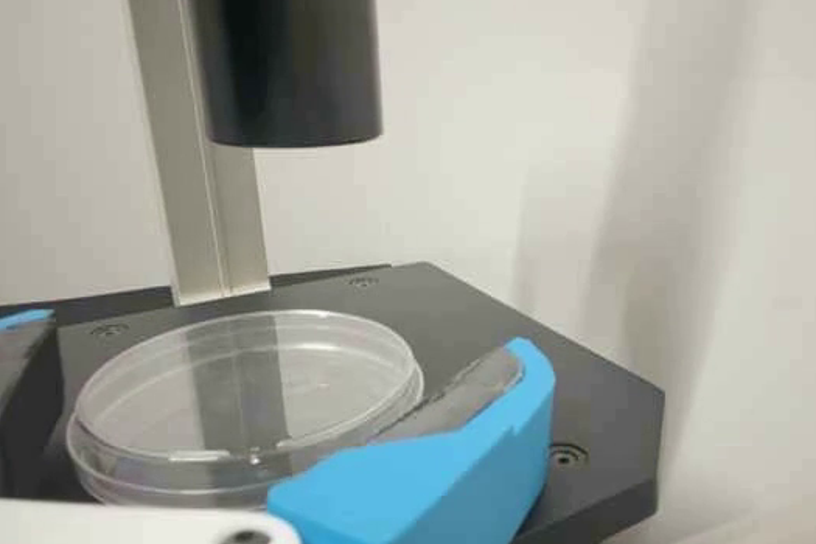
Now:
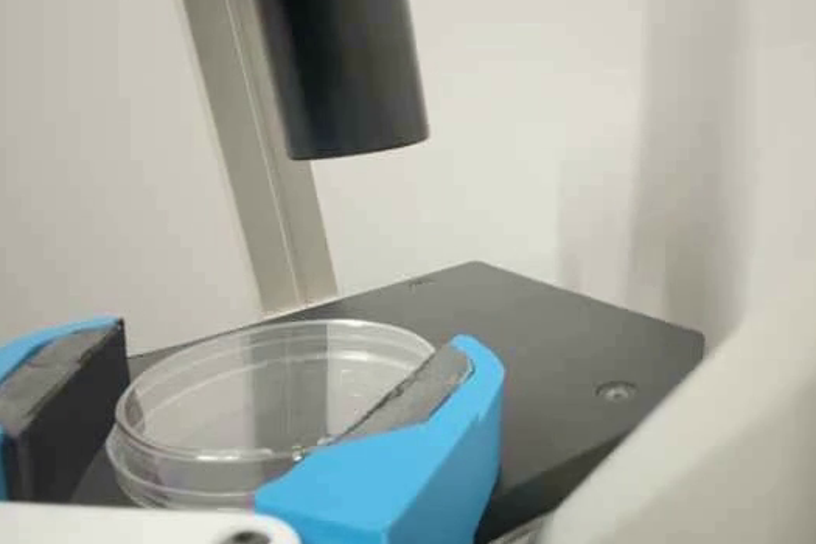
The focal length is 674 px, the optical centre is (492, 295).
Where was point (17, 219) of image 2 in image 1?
out of view
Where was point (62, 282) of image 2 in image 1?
out of view
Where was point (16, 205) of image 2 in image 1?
out of view
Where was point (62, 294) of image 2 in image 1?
out of view
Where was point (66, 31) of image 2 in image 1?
out of view
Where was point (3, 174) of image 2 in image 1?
out of view
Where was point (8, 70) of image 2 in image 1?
out of view
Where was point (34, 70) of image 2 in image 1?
out of view
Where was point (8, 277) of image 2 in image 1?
out of view
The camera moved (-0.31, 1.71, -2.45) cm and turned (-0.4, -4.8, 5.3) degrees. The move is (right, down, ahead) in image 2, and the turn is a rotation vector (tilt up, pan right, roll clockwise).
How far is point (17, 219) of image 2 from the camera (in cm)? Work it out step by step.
In image 1: out of view, so can't triangulate
Depth: about 73.5 cm
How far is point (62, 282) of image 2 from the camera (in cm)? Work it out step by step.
In image 1: out of view, so can't triangulate
Depth: about 77.1 cm
